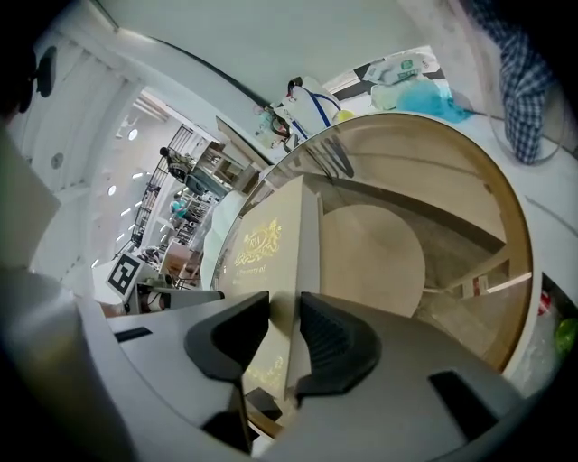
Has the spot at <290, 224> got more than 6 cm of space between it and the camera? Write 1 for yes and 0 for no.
1
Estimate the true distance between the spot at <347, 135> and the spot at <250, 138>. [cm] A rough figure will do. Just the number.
111
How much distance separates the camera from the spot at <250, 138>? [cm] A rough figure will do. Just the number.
112
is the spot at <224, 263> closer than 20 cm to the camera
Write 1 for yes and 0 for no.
0
